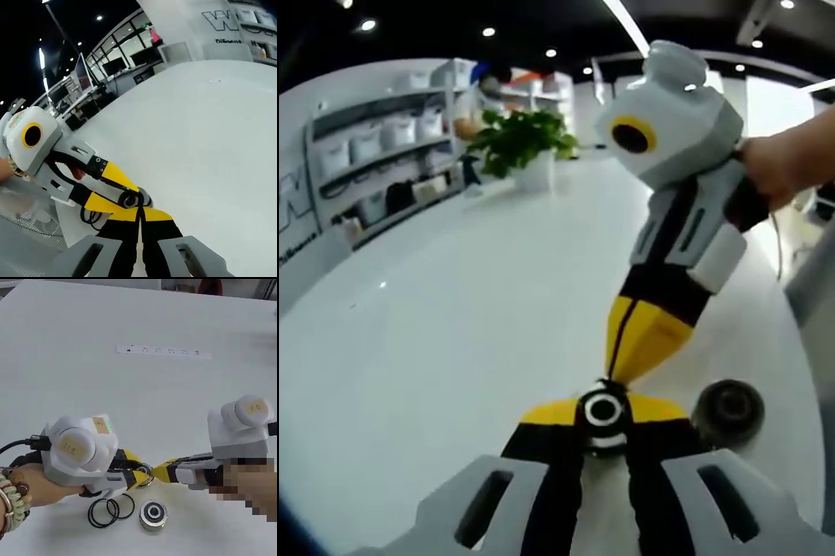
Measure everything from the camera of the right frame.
[request] Check which of the small metal wheel @ column 604, row 410 and the spot at column 576, row 81 is farther from the camera. Reply in plain English.
[reply] Comparing the spot at column 576, row 81 and the small metal wheel @ column 604, row 410, the more distant object is the spot at column 576, row 81.
[request] Check: the spot at column 489, row 302 nearer than 19 centimeters to camera?
[reply] no
[request] From where this photo was taken, how far away is the spot at column 463, row 291? Reply in plain English.
[reply] Looking through the camera, the spot at column 463, row 291 is about 29.0 centimeters away.
